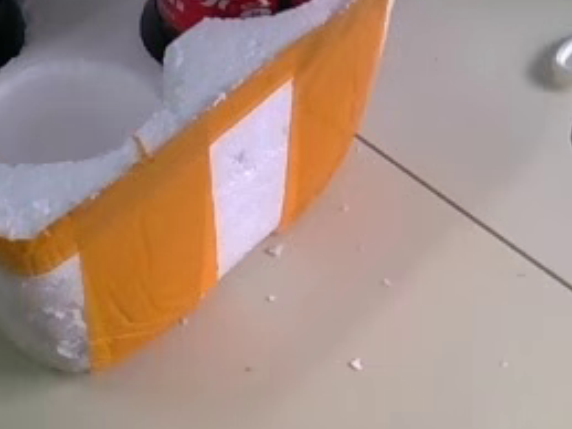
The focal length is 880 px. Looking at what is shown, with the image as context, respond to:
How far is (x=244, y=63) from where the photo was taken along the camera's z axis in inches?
9.76

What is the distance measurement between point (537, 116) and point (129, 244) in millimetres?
200

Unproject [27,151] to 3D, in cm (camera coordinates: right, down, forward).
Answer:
(-7.5, -1.8, 24.8)

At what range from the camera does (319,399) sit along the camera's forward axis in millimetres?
294

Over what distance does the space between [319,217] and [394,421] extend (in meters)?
0.08

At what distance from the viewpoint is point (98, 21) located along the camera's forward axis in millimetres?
302

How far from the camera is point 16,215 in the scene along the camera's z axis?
210mm

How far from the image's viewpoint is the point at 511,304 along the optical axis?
1.040 feet

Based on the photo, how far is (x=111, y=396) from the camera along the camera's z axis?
11.39 inches

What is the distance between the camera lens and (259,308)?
12.37 inches

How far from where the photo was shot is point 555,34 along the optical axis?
1.332 ft

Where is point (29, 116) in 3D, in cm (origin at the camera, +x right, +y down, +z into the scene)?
(-8.0, -3.0, 26.7)

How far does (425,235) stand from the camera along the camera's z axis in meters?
0.34

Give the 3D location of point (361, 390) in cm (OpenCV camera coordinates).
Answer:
(2.3, 5.5, 29.7)

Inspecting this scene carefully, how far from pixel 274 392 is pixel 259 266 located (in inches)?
1.94

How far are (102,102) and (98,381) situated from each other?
92mm

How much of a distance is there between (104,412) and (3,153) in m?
0.09
